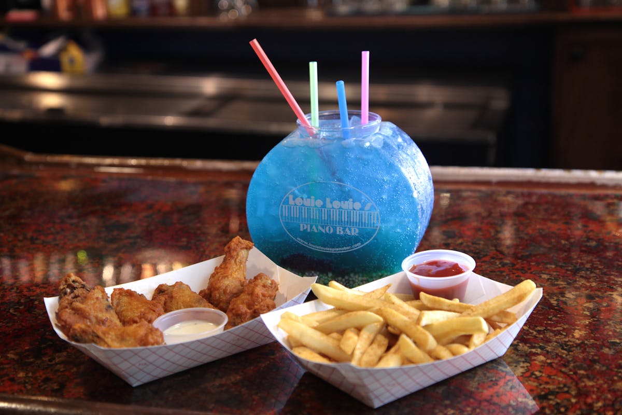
How long is it, the pile of french fries at (395, 326)?
19.0 cm
How long is it, the plastic sauce cup at (190, 324)?
6.4 cm
Give your best guess for how wide the pink straw at (279, 83) is.
0.7 cm
